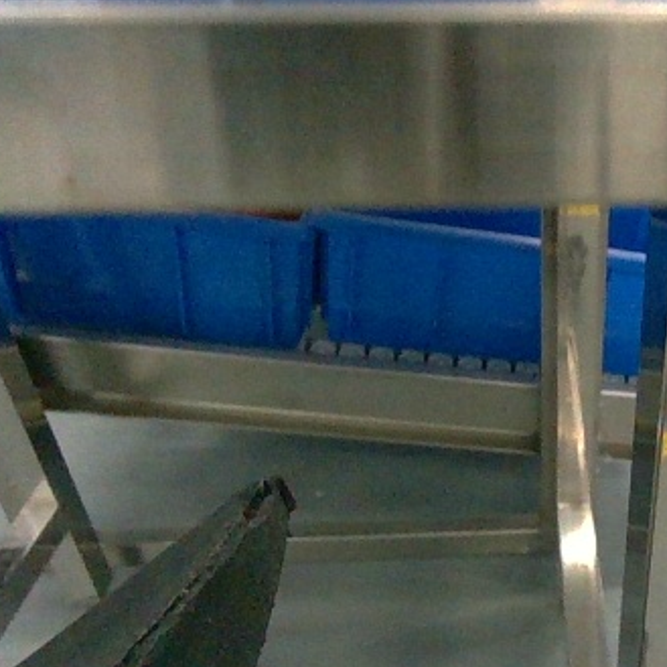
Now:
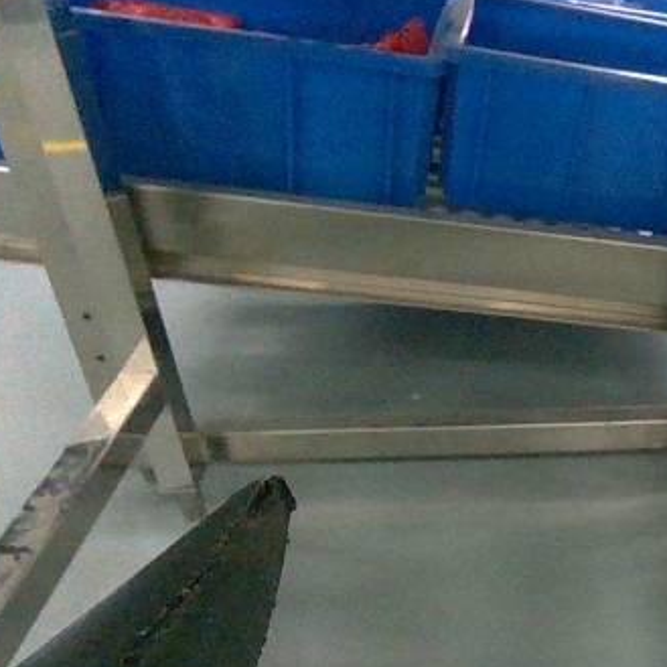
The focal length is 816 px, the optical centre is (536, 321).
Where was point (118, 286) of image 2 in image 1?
[14, 438]
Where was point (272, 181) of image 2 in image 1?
[166, 324]
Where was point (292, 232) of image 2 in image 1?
[182, 372]
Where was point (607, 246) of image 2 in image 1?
[467, 383]
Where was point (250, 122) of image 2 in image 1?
[142, 276]
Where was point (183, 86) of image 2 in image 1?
[79, 247]
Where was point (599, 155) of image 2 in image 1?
[461, 299]
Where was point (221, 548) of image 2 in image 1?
on the gripper
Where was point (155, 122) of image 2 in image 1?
[56, 276]
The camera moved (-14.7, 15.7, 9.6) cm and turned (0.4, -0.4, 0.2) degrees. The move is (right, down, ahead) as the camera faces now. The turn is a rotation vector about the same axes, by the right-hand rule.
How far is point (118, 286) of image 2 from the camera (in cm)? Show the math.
Same point in image 1: (14, 438)
Lens distortion: small
Without the rotation = (14, 438) rotated by (-0.4, 0.4, -0.2) degrees = (22, 445)
Shift in y = 445 - 286 = 159 px
Pixels from centre = 445 - 321 = 124 px
Depth = (focal length · move down - pixels from centre · move ahead) / shift = (816 · 15.7 - 124 · 9.6) / 159 = (12811.2 - 1190.4) / 159 = 11620.8 / 159 = 73.1 cm
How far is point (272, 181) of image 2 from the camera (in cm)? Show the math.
Same point in image 1: (166, 324)
Lens distortion: small
Without the rotation = (166, 324) rotated by (-0.4, 0.4, -0.2) degrees = (173, 331)
Shift in y = 331 - 181 = 150 px
Pixels from centre = 331 - 321 = 10 px
Depth = (focal length · move down - pixels from centre · move ahead) / shift = (816 · 15.7 - 10 · 9.6) / 150 = (12811.2 - 96) / 150 = 12715.2 / 150 = 84.8 cm
